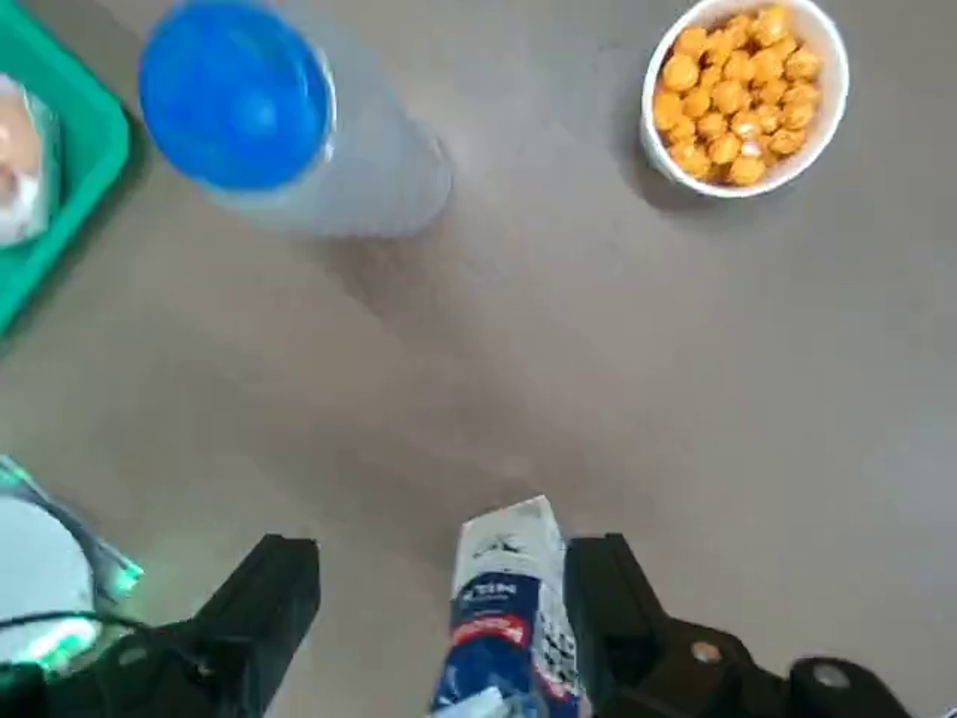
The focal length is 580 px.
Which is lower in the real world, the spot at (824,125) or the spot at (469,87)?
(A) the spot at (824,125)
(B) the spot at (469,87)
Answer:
(B)
